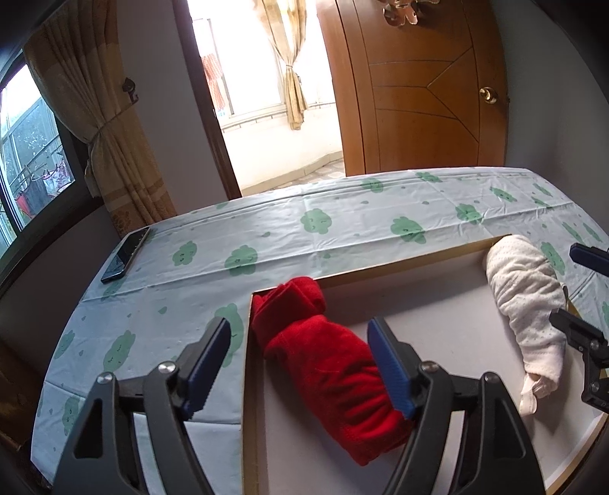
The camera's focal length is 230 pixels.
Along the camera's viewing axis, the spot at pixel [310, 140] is 2.540 m out.
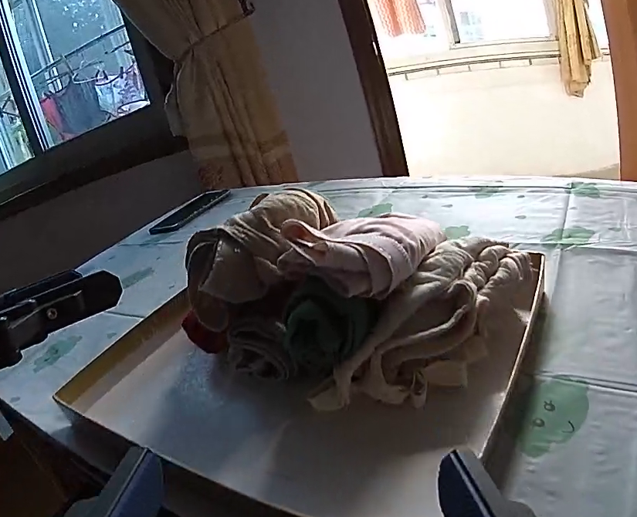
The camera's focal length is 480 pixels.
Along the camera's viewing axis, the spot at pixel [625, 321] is 0.274 m out.
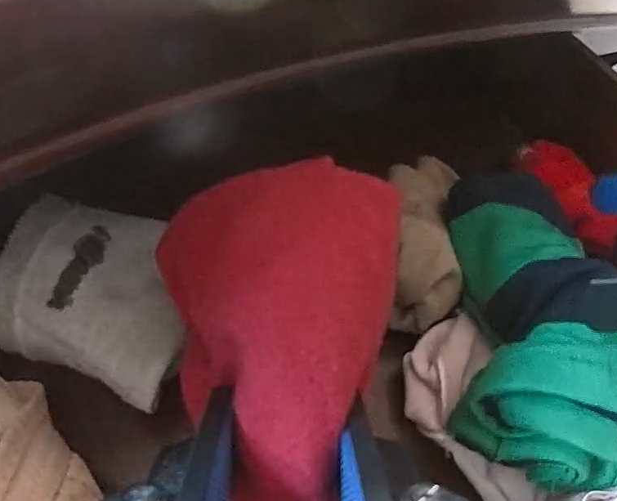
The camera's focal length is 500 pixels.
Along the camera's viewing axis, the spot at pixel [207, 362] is 0.126 m out.
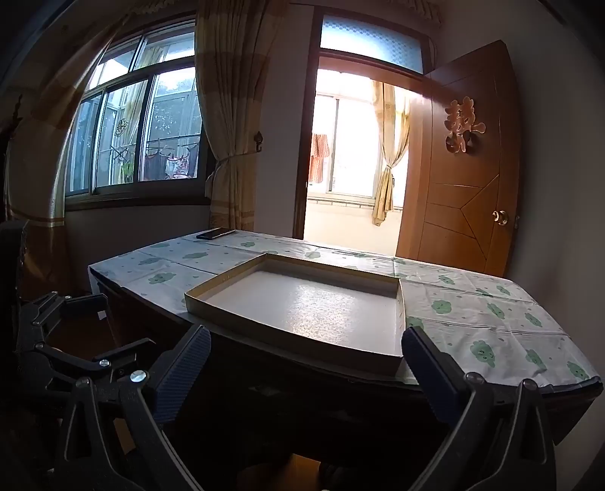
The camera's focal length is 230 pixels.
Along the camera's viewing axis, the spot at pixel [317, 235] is 2.874 m out.
